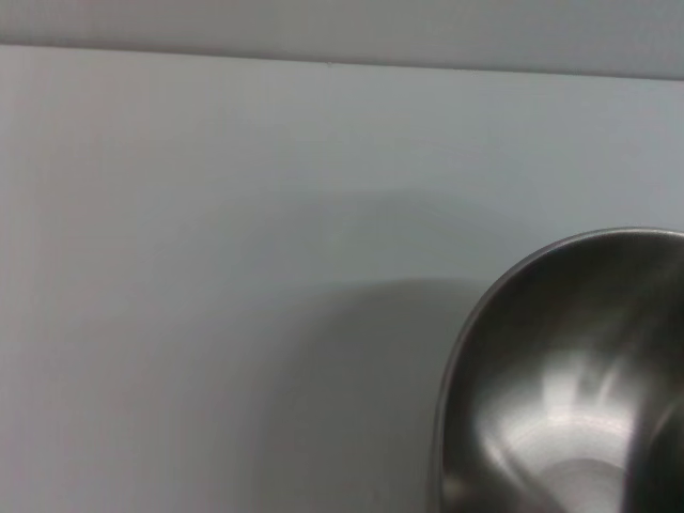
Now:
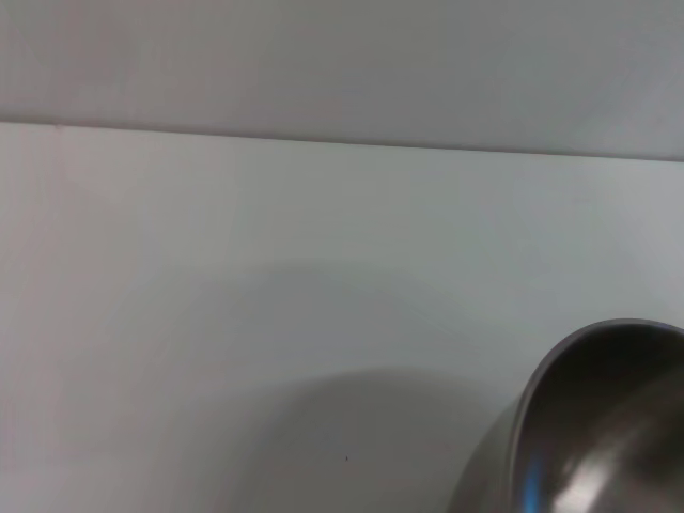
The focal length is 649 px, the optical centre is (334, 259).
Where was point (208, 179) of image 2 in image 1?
[438, 102]
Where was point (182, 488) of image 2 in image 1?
[431, 328]
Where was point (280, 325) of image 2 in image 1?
[501, 218]
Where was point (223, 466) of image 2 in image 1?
[461, 317]
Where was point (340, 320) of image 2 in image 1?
[553, 217]
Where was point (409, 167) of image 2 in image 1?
[617, 91]
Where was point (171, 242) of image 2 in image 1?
[411, 151]
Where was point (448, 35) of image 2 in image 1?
out of view
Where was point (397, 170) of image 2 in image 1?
[604, 94]
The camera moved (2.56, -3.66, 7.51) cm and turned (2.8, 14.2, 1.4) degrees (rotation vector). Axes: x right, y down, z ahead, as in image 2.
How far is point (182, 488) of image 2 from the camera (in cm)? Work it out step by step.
In image 1: (431, 328)
Lens distortion: small
Corrected for the turn = (431, 328) rotated by (-2.8, -14.2, -1.4) degrees = (271, 359)
Disparity in y = 359 - 488 = -129 px
Pixels from centre = 359 - 259 = 100 px
Depth = (focal length · move down - pixels from centre · move ahead) / disparity = (649 · (-3.66) - 100 · 7.51) / (-129) = (-2375.34 - 751) / (-129) = -3126.34 / (-129) = 24.2 cm
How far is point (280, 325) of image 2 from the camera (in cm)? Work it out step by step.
In image 1: (501, 218)
Lens distortion: small
Corrected for the turn = (501, 218) rotated by (-2.8, -14.2, -1.4) degrees = (336, 249)
Disparity in y = 249 - 325 = -76 px
Pixels from centre = 249 - 259 = -10 px
Depth = (focal length · move down - pixels from centre · move ahead) / disparity = (649 · (-3.66) - (-10) · 7.51) / (-76) = (-2375.34 - (-75.1)) / (-76) = -2300.24 / (-76) = 30.3 cm
